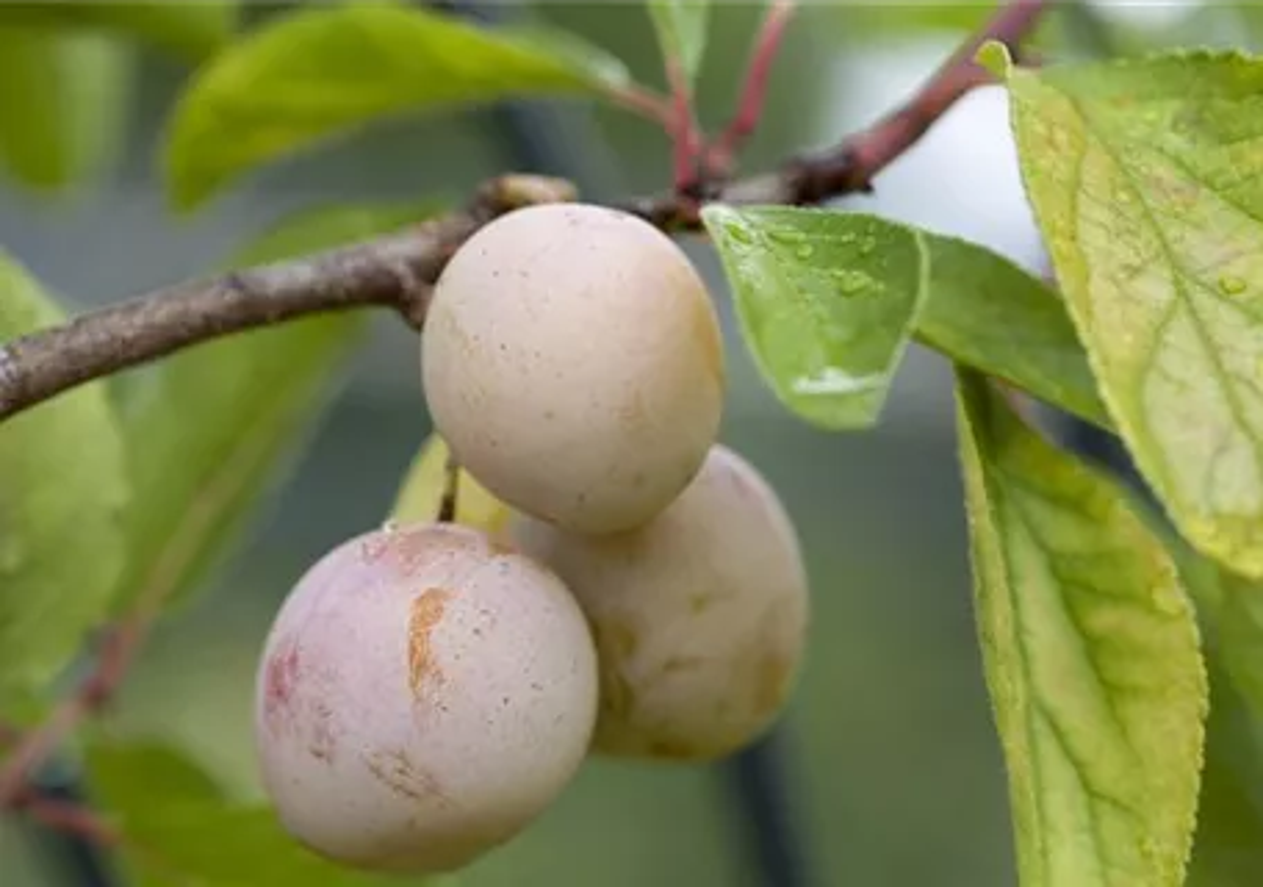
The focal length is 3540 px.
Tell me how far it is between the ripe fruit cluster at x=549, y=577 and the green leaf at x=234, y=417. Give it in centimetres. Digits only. 11.9
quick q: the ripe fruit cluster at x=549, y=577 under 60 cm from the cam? Yes.
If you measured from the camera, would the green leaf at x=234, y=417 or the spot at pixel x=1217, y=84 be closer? spot at pixel x=1217, y=84
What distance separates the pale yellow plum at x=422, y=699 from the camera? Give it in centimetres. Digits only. 29.3
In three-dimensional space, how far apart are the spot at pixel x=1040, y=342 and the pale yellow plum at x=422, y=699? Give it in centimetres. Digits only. 6.1
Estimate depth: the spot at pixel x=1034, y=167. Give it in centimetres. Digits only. 27.4
